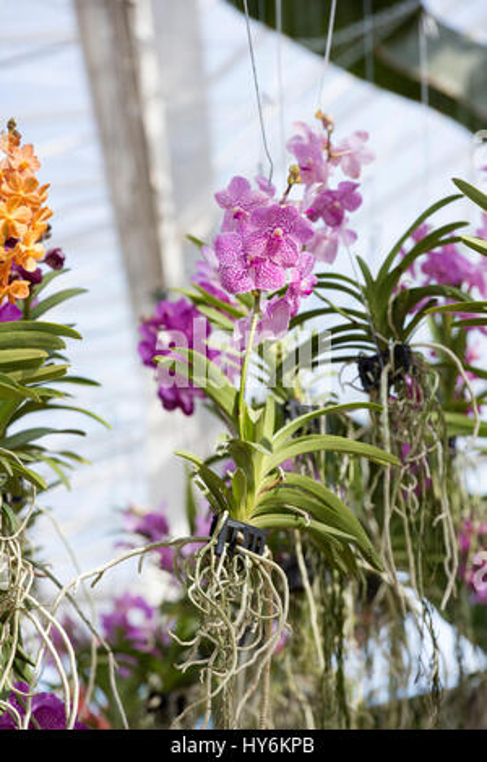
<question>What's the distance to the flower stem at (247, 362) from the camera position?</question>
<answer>1.49 m</answer>
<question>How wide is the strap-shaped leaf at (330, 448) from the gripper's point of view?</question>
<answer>0.02 m</answer>
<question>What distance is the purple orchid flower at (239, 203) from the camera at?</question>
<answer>1.52 m</answer>
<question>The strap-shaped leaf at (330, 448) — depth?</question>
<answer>1.53 m</answer>
